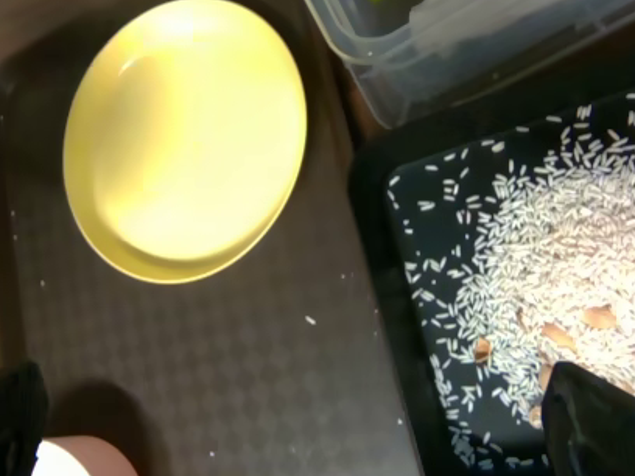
Aligning the TCP with the yellow plate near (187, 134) requires a shift to the left.
For the fingertips to be even with the yellow plate, the arm must advance 257 mm.
The arm's lateral step to align the jaws with the black tray near (242, 399) is 29 mm left.
The along-axis distance from the fingertips to the black tray near (242, 399) works out to 162 mm.
